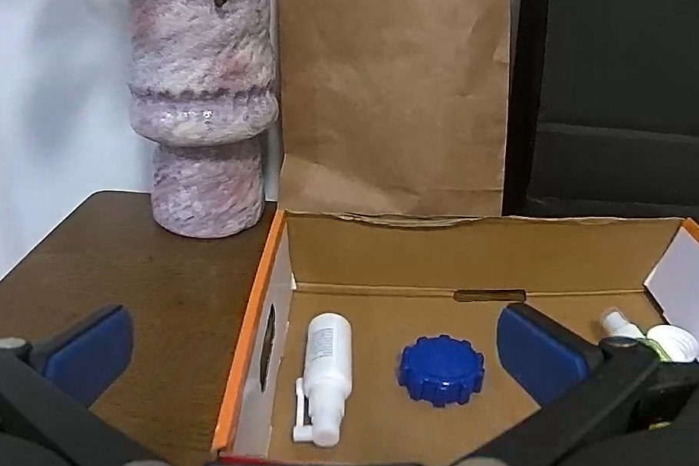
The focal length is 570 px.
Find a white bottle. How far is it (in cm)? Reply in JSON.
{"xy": [326, 384], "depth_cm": 30.4}
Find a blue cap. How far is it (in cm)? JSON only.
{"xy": [441, 370], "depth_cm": 32.5}
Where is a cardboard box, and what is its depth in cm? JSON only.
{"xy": [402, 280], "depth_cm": 42.7}
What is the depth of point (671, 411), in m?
0.08
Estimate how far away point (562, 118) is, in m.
0.43
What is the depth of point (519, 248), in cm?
41.1
